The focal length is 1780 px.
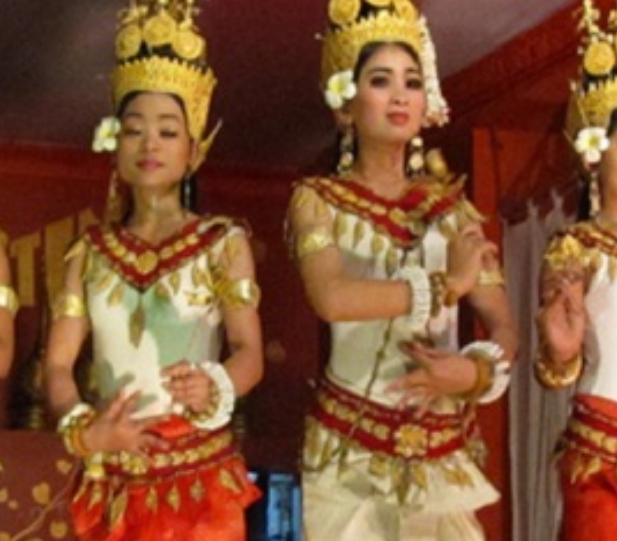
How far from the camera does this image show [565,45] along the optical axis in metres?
6.07

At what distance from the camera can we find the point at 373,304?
3026 mm

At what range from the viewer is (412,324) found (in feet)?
10.2

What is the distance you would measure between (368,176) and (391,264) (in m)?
0.20

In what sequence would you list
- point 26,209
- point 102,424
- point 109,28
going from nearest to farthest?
point 102,424 → point 109,28 → point 26,209

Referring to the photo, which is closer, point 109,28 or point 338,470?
point 338,470

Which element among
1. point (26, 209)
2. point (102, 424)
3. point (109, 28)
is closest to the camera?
point (102, 424)

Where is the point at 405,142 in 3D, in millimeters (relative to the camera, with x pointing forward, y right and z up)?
(3272, 178, 235)

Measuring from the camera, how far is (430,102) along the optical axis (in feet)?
10.8

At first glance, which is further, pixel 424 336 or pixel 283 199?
pixel 283 199

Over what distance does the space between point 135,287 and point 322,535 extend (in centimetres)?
55

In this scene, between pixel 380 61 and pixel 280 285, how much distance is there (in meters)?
5.03

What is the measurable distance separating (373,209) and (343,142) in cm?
19

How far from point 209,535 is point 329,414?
0.31m

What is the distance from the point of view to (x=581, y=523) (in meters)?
3.25

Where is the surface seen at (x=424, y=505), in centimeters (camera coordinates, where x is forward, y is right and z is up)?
(307, 20, -41)

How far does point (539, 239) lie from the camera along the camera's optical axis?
6.44 metres

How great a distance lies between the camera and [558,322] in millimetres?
3194

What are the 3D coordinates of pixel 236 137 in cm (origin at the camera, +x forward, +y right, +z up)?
(782, -31, 58)

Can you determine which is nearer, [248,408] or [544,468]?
[544,468]

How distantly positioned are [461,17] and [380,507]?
3355 mm

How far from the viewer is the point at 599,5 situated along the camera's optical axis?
5.56 meters

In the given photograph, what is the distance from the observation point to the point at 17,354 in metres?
7.54
